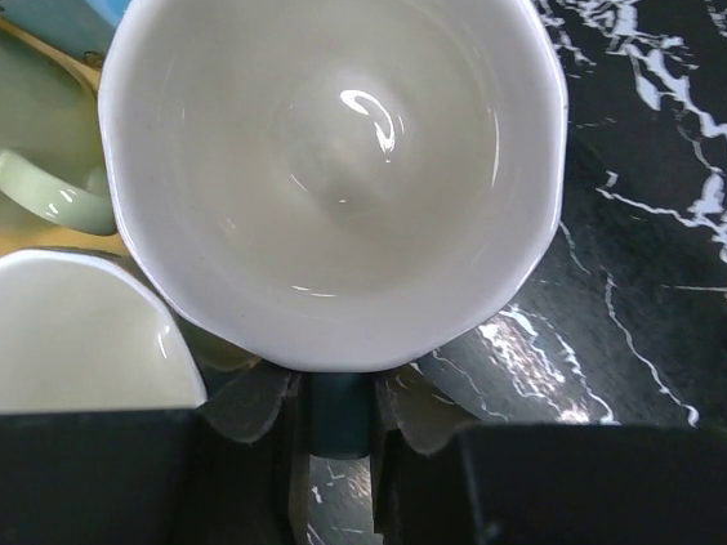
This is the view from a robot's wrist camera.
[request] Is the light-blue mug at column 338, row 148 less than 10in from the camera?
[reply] yep
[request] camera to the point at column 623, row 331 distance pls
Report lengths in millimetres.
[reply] Roughly 228mm from the viewpoint.
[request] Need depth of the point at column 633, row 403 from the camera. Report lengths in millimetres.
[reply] I'd say 229mm.
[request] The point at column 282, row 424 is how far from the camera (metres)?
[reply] Depth: 0.075m.
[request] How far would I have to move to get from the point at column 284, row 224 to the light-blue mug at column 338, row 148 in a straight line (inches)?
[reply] 0.9in
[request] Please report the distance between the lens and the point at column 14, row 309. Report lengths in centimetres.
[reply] Estimated at 13.4cm.
